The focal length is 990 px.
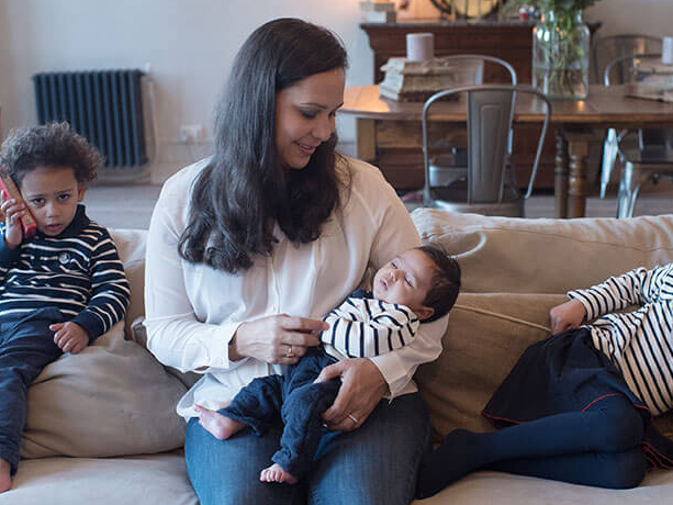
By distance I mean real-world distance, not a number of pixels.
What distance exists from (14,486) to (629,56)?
3797mm

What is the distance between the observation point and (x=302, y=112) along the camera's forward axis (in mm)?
1661

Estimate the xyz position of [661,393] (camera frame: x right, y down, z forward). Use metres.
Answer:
(0.59, 0.25, 1.77)

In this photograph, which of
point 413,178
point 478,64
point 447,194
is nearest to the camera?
point 447,194

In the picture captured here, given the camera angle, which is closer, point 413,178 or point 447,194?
point 447,194

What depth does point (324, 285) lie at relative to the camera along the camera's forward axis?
1.76 m

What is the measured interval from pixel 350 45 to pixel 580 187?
246cm

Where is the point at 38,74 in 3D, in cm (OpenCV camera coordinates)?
(-175, -105, 583)

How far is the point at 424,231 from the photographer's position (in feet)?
6.91

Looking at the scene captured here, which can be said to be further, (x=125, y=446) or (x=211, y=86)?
(x=211, y=86)

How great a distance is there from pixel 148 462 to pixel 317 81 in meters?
0.74

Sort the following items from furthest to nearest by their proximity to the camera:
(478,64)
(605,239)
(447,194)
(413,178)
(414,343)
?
(413,178) → (478,64) → (447,194) → (605,239) → (414,343)

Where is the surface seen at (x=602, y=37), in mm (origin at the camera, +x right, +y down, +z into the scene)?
(1466, -1184, 5396)

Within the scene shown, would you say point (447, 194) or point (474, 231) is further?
point (447, 194)

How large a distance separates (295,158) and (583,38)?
244 cm

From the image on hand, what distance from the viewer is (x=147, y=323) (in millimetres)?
1798

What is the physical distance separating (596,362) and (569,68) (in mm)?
2321

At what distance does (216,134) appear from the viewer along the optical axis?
5.70ft

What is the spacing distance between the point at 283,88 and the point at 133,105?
170 inches

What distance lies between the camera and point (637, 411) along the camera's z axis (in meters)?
1.69

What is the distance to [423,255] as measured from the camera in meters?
1.74

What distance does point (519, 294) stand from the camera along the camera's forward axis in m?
1.96

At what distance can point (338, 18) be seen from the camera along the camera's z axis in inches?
226
